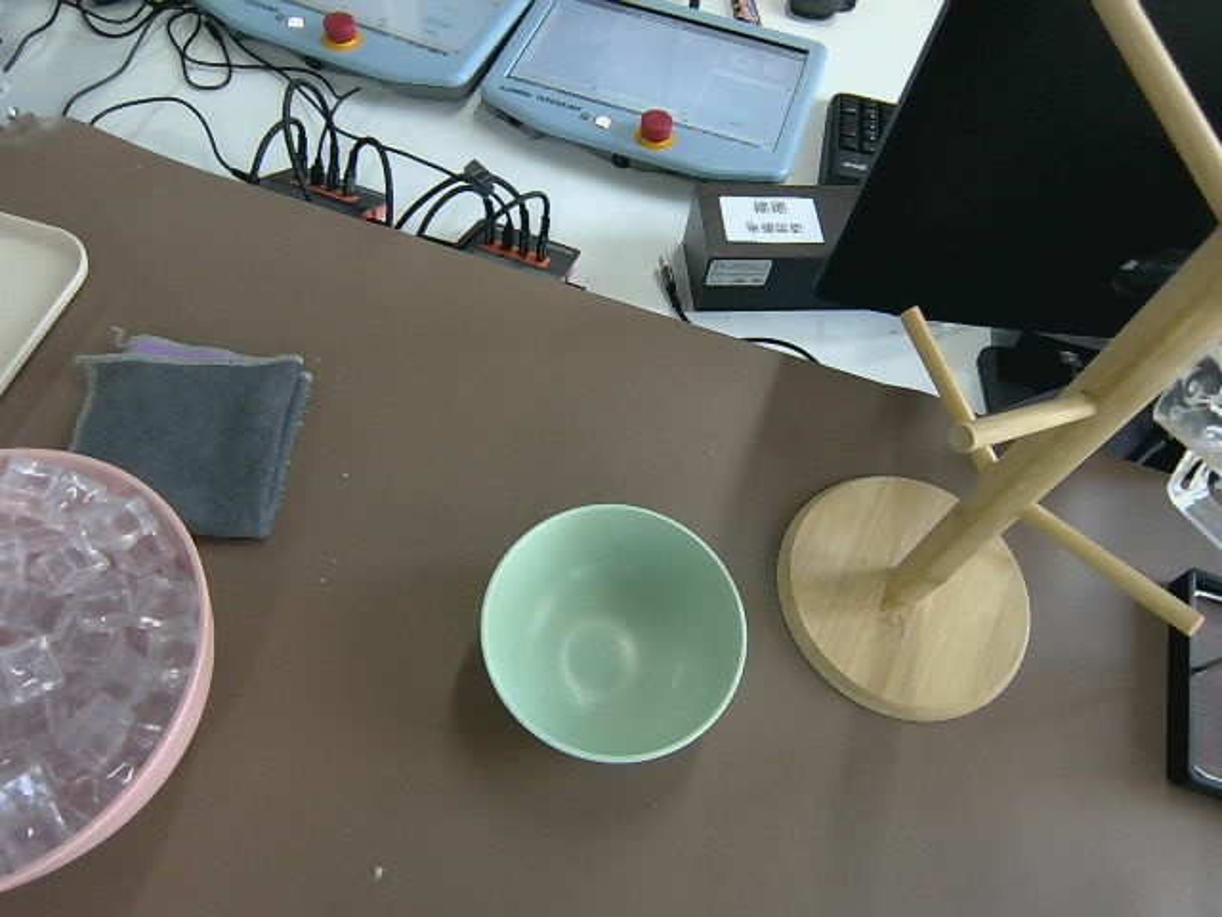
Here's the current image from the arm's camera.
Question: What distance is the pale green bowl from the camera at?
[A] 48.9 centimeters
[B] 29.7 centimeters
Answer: [A] 48.9 centimeters

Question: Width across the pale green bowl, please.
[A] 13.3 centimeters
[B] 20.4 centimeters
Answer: [A] 13.3 centimeters

